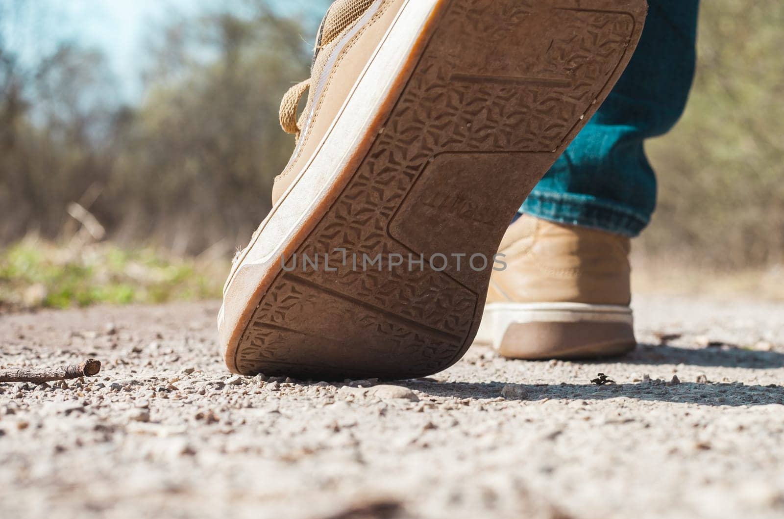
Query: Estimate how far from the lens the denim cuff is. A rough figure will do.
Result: 0.49 meters
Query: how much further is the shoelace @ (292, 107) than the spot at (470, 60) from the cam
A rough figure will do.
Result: 0.07 meters
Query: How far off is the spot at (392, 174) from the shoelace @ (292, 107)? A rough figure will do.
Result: 0.09 meters
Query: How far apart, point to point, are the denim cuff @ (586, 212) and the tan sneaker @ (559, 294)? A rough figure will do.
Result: 0.05 meters
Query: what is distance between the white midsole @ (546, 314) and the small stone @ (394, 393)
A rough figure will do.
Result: 0.15 meters
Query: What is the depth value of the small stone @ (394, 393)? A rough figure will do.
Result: 0.37 meters
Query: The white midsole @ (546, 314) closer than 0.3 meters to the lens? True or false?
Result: False
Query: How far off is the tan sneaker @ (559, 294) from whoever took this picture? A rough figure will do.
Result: 0.49 meters
